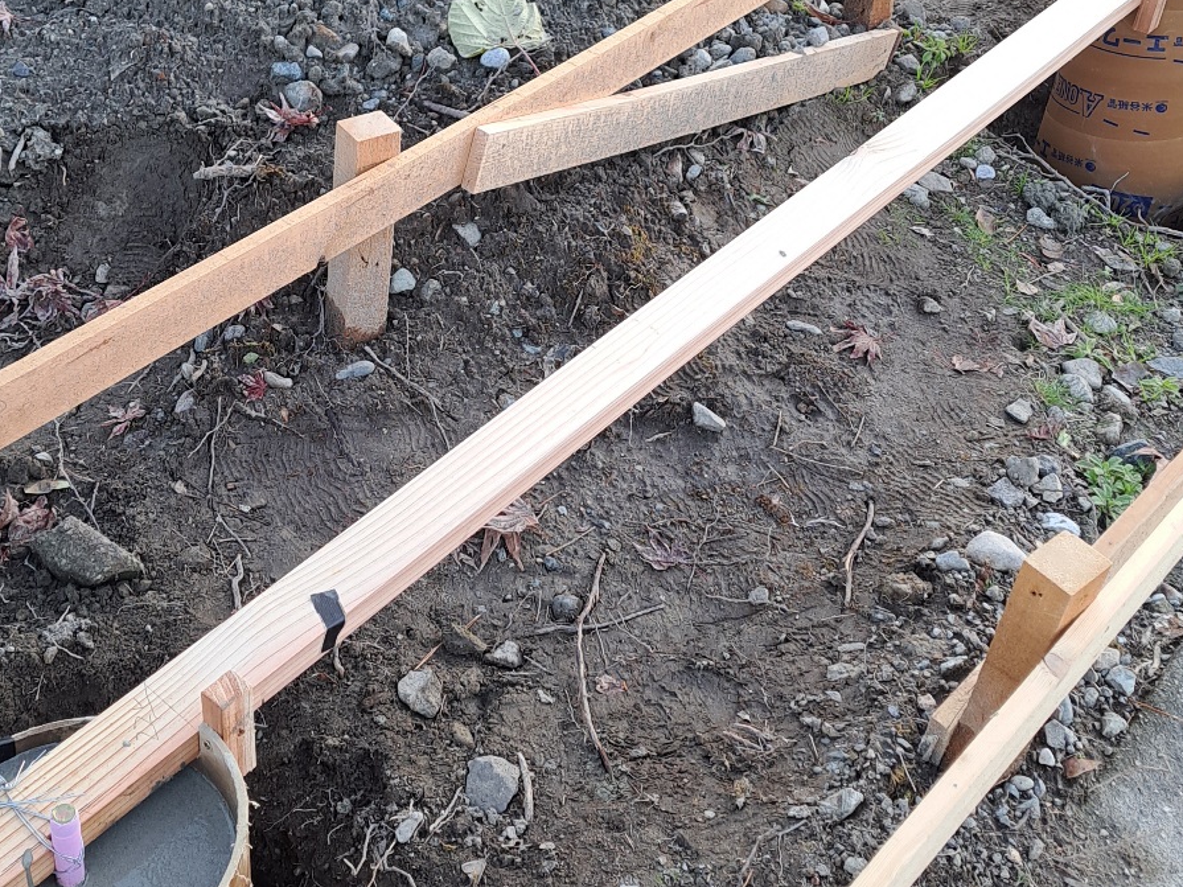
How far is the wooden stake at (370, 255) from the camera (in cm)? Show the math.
Endpoints: (370, 112), (357, 344)
True span ≈ 30.8 cm
Span in pixels = √((370 − 357)² + (344 − 112)²) = 232 px
Focal length ≈ 1690 px
Depth = focal length × true span ÷ span in pixels = 1690 × 30.8 ÷ 232 = 224.4 cm
